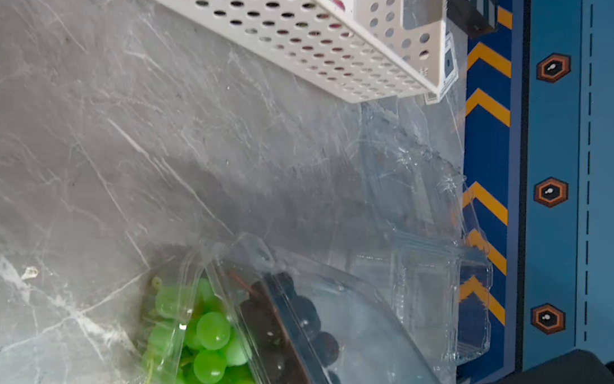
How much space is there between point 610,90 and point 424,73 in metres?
0.48

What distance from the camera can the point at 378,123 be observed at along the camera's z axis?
482 mm

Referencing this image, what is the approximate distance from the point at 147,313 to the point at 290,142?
0.615ft

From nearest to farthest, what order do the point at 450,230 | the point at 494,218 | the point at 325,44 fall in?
1. the point at 325,44
2. the point at 450,230
3. the point at 494,218

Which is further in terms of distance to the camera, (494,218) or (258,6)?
(494,218)

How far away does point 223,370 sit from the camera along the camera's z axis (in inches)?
7.83

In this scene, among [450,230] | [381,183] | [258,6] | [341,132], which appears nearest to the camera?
[258,6]

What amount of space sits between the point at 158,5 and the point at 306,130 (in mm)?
168

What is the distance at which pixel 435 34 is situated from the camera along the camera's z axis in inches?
15.54

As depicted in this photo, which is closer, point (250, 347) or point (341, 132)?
point (250, 347)

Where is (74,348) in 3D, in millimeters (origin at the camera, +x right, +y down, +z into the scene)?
(-123, 78, 174)

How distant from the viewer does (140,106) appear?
219mm

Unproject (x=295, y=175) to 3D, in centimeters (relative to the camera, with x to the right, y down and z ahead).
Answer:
(-1.3, -1.3, 34.6)

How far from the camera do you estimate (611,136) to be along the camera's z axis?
2.368 ft

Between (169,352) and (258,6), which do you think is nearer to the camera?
(169,352)

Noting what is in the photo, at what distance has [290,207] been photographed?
338 mm

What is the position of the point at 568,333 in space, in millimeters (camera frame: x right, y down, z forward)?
(397, 213, 703)

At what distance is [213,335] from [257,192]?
0.435ft

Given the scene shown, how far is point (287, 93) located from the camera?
0.34 meters

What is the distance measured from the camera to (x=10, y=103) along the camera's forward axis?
0.16 metres

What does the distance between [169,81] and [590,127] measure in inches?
28.16

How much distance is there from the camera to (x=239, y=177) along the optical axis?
287 mm

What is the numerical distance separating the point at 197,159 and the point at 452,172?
0.51 m
